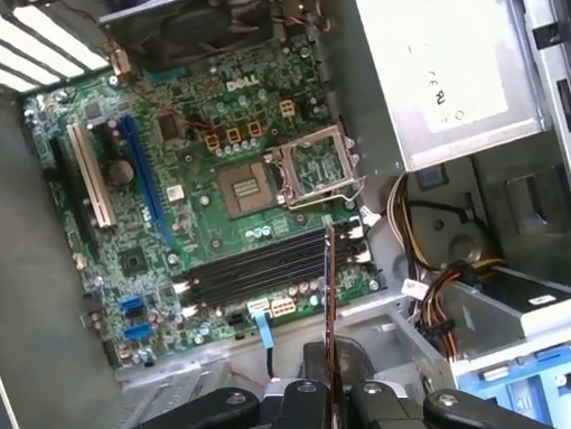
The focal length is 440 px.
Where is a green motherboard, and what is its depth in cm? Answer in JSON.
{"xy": [194, 203], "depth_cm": 37.3}
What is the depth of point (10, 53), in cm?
29.3
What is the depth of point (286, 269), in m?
0.37
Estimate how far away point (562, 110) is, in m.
0.22
